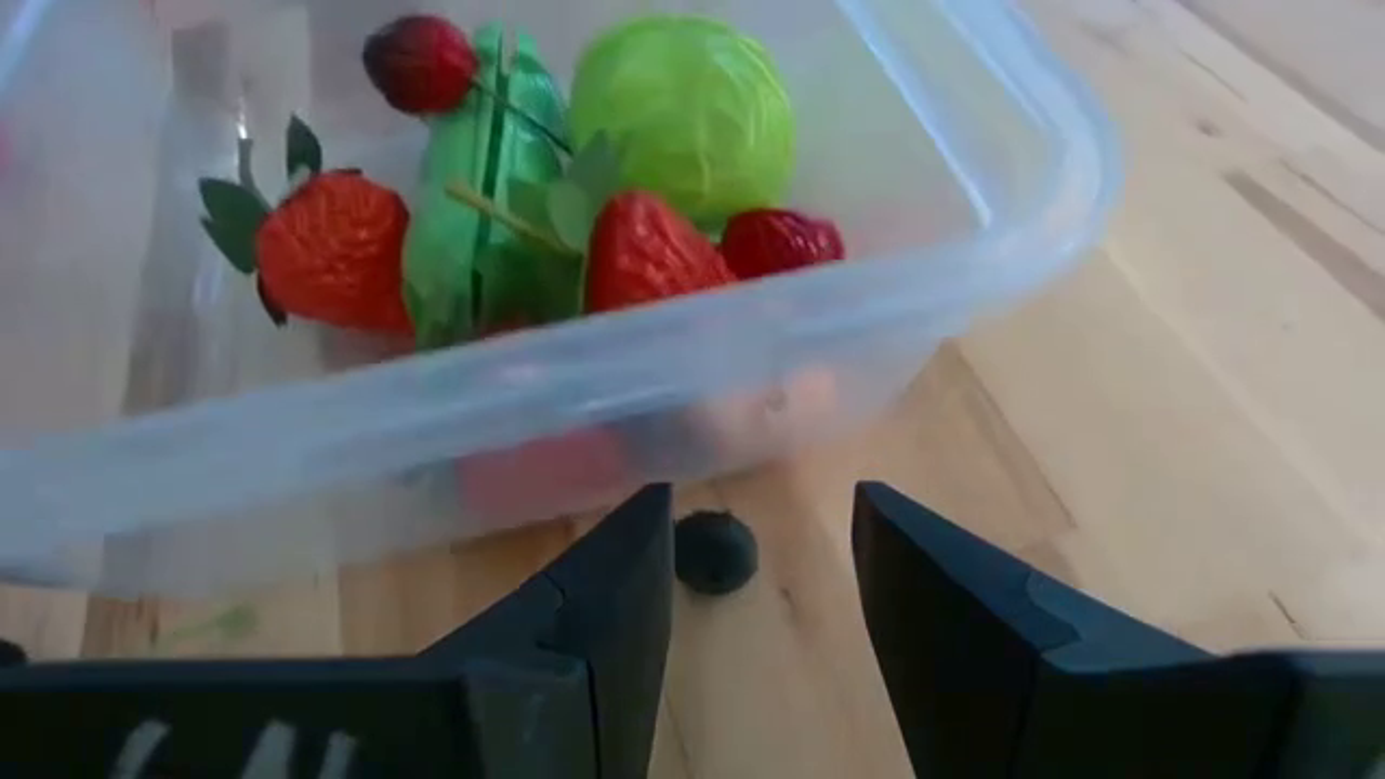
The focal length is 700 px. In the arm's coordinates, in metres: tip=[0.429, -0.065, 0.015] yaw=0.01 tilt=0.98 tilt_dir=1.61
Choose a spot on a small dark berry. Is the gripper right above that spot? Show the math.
Small dark berry: pixel (715, 539)
Where the gripper would land: (773, 511)
Error right in the image ≈ -0.010 m
Error up in the image ≈ -0.001 m
Image right, in the arm's axes = (cos(yaw), sin(yaw)) = (cos(0.01), sin(0.01)) = (1.000, 0.010)
Image up, in the arm's axes = (-sin(yaw), cos(yaw)) = (-0.010, 1.000)
Move = error right × image right + error up × image up = -0.010 × (1.000, 0.010) + (-0.001) × (-0.010, 1.000) = (-0.010, -0.001) m
Target = tip + move = (0.429, -0.065) + (-0.010, -0.001) = (0.419, -0.066) m
Length of the move = √((-0.010)² + (-0.001)²) = 0.010 m
Lined up (within 0.02 m)? 0.010 < 0.02, so yes
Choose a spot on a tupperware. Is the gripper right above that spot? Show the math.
Tupperware: pixel (146, 358)
Where the gripper would land: (773, 511)
Error right in the image ≈ -0.139 m
Error up in the image ≈ 0.048 m
Image right, in the arm's axes = (cos(yaw), sin(yaw)) = (cos(0.01), sin(0.01)) = (1.000, 0.010)
Image up, in the arm's axes = (-sin(yaw), cos(yaw)) = (-0.010, 1.000)
Move = error right × image right + error up × image up = -0.139 × (1.000, 0.010) + 0.048 × (-0.010, 1.000) = (-0.139, 0.047) m
Target = tip + move = (0.429, -0.065) + (-0.139, 0.047) = (0.290, -0.018) m
Length of the move = √((-0.139)² + 0.047²) = 0.147 m
Lined up (within 0.02 m)? 0.147 ≥ 0.02, so no
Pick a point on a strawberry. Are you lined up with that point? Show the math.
Strawberry: pixel (420, 61)
Where the gripper would land: (773, 511)
Error right in the image ≈ -0.069 m
Error up in the image ≈ 0.091 m
Image right, in the arm's axes = (cos(yaw), sin(yaw)) = (cos(0.01), sin(0.01)) = (1.000, 0.010)
Image up, in the arm's axes = (-sin(yaw), cos(yaw)) = (-0.010, 1.000)
Move = error right × image right + error up × image up = -0.069 × (1.000, 0.010) + 0.091 × (-0.010, 1.000) = (-0.070, 0.090) m
Target = tip + move = (0.429, -0.065) + (-0.070, 0.090) = (0.359, 0.025) m
Length of the move = √((-0.070)² + 0.090²) = 0.114 m
Lined up (within 0.02 m)? 0.114 ≥ 0.02, so no
